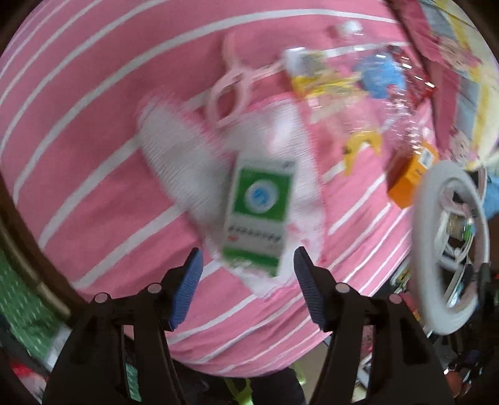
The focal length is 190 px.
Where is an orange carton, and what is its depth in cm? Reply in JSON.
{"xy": [408, 172], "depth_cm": 21.8}
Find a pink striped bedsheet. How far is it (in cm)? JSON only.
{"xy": [84, 231], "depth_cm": 13.5}
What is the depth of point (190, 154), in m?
0.154
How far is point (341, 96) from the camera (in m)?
0.196
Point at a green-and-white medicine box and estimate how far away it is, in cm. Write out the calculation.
Pixel: (262, 182)
Edge pixels: (227, 210), (287, 219)
Size in pixels = sqrt((287 - 227)^2 + (219 - 210)^2) = 61 px
True size: about 5.1 cm
Distance = focal length * true size / size in pixels = 190 * 5.1 / 61 = 15.9 cm
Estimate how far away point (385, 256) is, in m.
0.330
